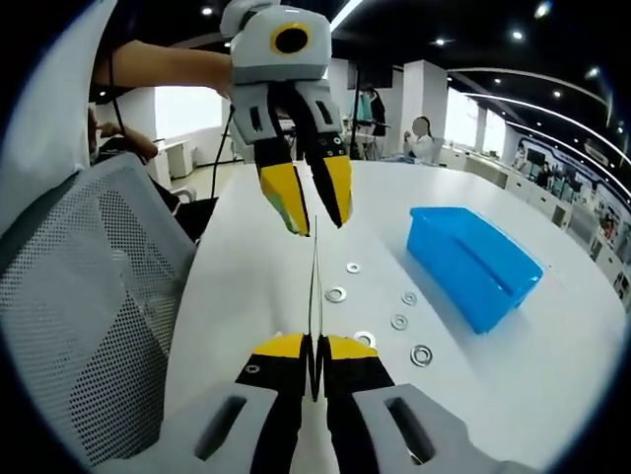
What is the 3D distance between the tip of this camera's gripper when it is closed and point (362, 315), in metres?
0.06

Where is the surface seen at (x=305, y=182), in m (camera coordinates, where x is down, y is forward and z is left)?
(-0.139, 0.474, 0.029)

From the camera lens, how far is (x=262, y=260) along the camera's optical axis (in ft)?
0.76

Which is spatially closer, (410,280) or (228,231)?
(410,280)

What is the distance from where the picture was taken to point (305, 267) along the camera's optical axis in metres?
0.22

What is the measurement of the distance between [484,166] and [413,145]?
1.35 m

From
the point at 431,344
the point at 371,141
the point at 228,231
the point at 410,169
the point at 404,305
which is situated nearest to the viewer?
the point at 431,344

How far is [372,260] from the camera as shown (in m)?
0.24

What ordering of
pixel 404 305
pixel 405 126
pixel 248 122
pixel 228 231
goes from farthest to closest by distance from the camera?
pixel 405 126 → pixel 228 231 → pixel 404 305 → pixel 248 122

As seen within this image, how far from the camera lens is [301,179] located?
19.50 inches

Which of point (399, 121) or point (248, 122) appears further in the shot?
point (399, 121)

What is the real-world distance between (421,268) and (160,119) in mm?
5197

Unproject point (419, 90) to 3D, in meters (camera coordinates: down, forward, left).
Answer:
(-2.973, 2.936, -2.006)

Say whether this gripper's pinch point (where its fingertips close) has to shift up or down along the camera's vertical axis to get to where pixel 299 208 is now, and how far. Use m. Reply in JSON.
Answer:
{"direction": "up", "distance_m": 0.082}

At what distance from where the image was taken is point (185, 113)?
10.153 ft

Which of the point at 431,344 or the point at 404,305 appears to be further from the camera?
the point at 404,305

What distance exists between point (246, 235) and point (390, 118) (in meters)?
4.70

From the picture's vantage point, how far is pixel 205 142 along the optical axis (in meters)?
3.57

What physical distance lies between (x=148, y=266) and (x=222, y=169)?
157.33 inches

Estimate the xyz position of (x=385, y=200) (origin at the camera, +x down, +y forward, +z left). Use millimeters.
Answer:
(-81, 397, -135)

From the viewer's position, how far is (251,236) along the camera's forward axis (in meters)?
0.27

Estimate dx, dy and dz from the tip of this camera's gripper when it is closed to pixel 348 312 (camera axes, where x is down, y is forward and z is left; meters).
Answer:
(0.000, 0.048, -0.023)

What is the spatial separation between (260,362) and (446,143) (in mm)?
3984

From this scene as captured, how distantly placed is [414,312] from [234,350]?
0.16 m

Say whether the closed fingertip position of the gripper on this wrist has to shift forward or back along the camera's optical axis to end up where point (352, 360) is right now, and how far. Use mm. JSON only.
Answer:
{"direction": "back", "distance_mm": 45}

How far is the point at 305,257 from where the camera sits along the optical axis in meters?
0.24

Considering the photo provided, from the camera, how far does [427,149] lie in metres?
2.05
